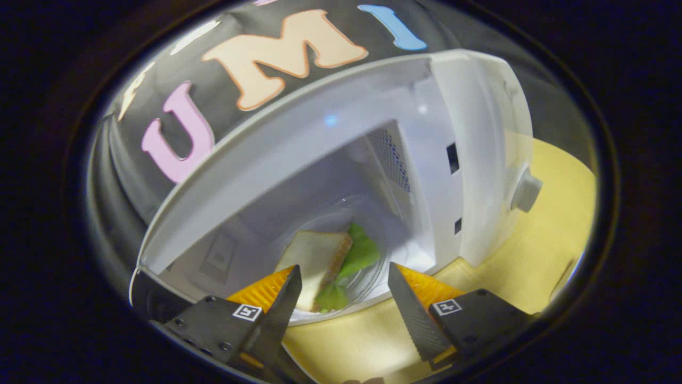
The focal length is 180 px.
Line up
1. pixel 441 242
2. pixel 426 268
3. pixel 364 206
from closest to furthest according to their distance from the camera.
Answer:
pixel 441 242, pixel 426 268, pixel 364 206

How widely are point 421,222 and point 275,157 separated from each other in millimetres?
133

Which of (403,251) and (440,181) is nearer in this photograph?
(440,181)

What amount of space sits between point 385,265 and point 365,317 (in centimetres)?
9.5

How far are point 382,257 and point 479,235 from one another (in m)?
0.119

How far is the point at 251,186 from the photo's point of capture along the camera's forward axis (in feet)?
0.213

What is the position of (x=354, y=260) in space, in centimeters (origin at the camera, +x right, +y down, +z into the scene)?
(1.6, 9.4, 20.5)

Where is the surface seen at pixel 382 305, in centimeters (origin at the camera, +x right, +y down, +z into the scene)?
(5.5, 16.8, 18.1)

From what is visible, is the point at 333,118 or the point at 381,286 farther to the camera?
the point at 381,286

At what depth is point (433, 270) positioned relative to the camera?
0.568 feet

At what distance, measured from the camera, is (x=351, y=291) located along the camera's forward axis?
0.598 feet

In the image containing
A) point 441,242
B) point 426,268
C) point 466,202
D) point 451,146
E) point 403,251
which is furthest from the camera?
point 403,251

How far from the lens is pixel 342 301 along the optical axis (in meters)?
0.170

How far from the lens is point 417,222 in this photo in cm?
15.2

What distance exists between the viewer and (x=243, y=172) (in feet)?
0.201

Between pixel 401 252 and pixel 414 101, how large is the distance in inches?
7.23

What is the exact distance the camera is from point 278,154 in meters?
0.064

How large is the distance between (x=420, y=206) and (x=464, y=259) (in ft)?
0.499

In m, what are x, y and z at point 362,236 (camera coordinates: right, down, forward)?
(0.029, 0.065, 0.238)

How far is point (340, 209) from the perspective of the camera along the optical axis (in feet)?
1.068

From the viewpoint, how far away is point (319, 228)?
305 millimetres

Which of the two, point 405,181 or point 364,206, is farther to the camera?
point 364,206

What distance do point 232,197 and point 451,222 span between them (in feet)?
0.529
